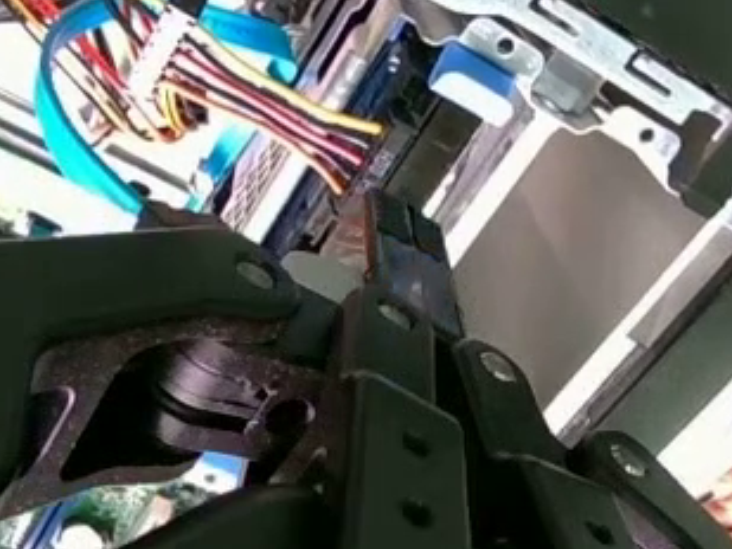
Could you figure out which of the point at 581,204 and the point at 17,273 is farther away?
point at 581,204
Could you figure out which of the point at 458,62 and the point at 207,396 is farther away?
point at 458,62
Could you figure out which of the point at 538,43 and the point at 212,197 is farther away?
point at 212,197
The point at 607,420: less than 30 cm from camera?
Yes
